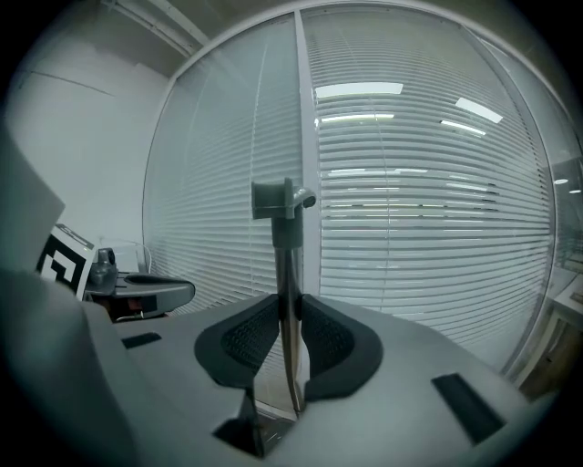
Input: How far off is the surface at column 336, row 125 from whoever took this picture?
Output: Roughly 25.4cm.
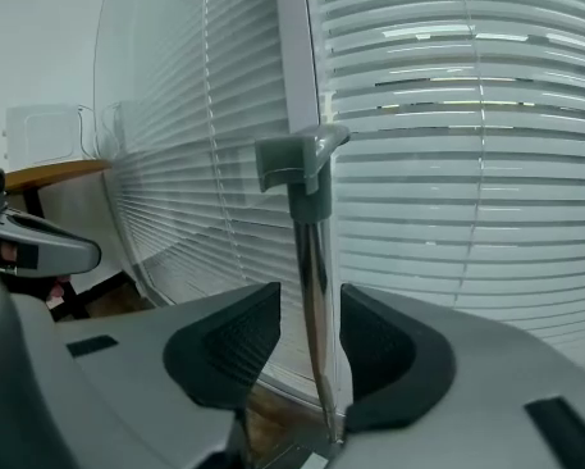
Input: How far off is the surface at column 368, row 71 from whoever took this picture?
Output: Roughly 12.9cm.
